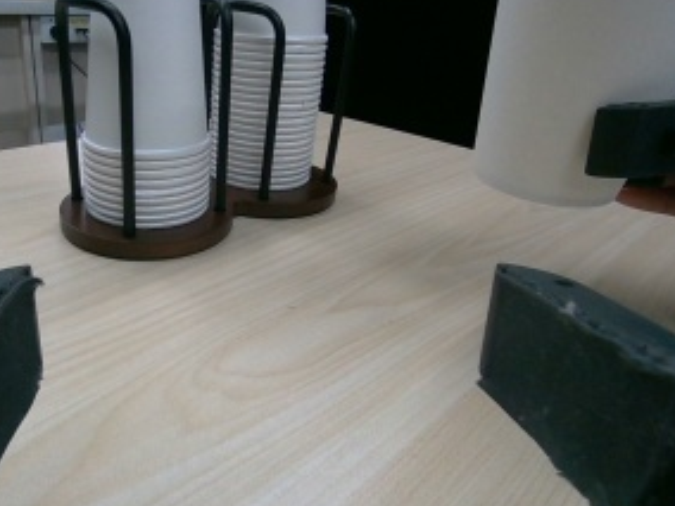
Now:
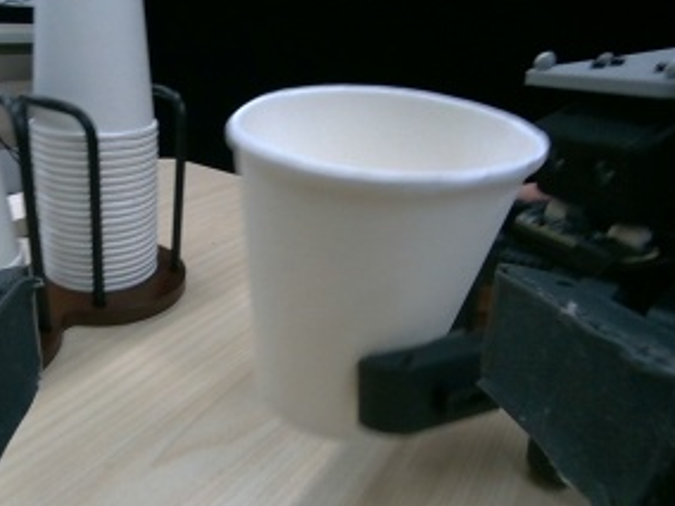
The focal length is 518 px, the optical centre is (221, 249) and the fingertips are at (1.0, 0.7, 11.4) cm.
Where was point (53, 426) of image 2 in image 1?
[237, 280]
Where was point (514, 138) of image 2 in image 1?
out of view
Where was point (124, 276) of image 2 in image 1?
[286, 178]
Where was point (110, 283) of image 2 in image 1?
[274, 182]
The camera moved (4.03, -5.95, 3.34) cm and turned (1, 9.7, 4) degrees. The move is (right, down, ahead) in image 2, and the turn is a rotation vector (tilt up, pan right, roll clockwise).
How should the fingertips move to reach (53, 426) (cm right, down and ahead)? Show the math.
In image 1: (237, 280)
Lens distortion: small
With the camera's turn undone = (237, 280) rotated by (-1, -9.7, -4) degrees = (151, 291)
Disparity in y = 291 - 426 = -135 px
Pixels from centre = 291 - 249 = 42 px
Depth = (focal length * move down - pixels from centre * move ahead) / disparity = (518 * (-5.95) - 42 * 3.34) / (-135) = (-3082.1 - 140.28) / (-135) = -3222.38 / (-135) = 23.9 cm
Right of the camera = (x - centre x) * depth / focal length = (53 - 221) * 23.9 / 518 = -7.8 cm
Down from the camera = (y - centre y) * depth / focal length = (426 - 249) * 23.9 / 518 = 8.2 cm
From the fingertips = (right, down, depth) - fingertips = (-7.8, 8.2, 23.9) - (1.0, 0.7, 11.4) = (-8.8, 7.5, 12.5) cm
Between the fingers? no
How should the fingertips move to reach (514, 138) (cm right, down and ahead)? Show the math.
In image 1: out of view, so can't triangulate
Estimated depth: about 14.2 cm
Right of the camera = (x - centre x) * depth / focal length = (514 - 221) * 14.2 / 518 = 8.0 cm
Down from the camera = (y - centre y) * depth / focal length = (138 - 249) * 14.2 / 518 = -3.0 cm
From the fingertips = (right, down, depth) - fingertips = (8.0, -3.0, 14.2) - (1.0, 0.7, 11.4) = (7.0, -3.7, 2.8) cm
Between the fingers? no
